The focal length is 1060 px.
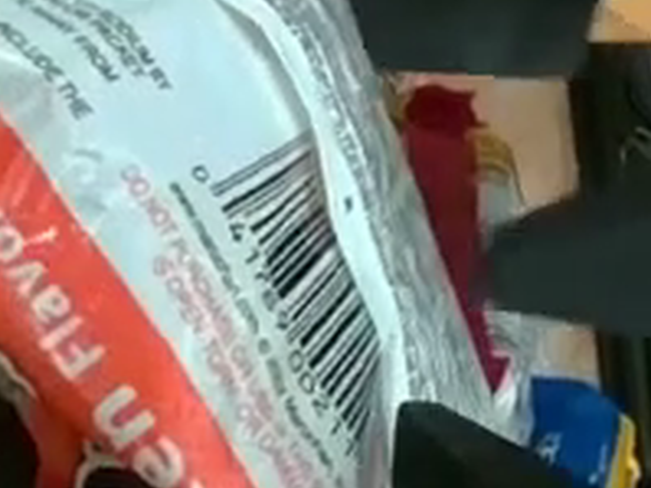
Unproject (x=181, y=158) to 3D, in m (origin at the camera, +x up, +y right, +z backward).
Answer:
(0.008, -0.014, -0.097)

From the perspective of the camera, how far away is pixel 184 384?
0.089m

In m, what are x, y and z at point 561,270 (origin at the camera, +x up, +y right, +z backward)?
(-0.003, 0.028, -0.140)

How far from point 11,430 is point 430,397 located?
0.193 feet

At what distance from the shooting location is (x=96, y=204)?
3.45 inches

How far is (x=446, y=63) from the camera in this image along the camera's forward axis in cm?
20.0

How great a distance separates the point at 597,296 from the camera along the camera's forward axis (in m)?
0.142

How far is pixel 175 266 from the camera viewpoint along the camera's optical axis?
0.092 meters

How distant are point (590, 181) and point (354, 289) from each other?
0.509 m

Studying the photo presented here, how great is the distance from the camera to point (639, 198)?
0.142 metres

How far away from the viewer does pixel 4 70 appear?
0.279 ft

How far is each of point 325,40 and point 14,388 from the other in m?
0.061

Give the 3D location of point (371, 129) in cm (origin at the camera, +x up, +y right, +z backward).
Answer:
(1.4, 0.5, -13.2)

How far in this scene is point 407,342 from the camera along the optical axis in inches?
5.03

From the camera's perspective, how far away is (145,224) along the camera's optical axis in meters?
0.091

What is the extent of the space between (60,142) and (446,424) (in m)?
0.045
